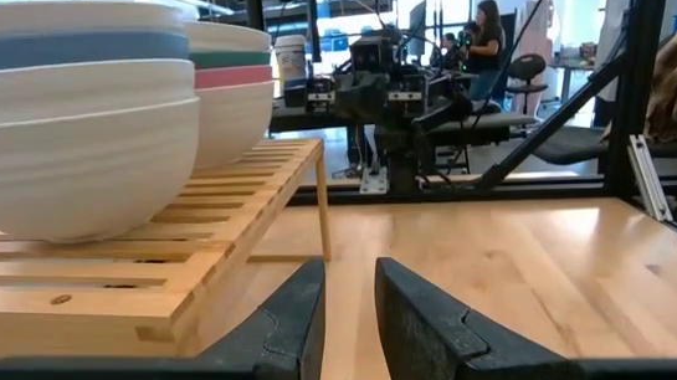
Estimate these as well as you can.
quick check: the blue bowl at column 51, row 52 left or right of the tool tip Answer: left
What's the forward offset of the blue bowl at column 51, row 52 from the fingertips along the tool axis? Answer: 3.4 inches
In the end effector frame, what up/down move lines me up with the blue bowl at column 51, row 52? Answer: up: 2.4 inches
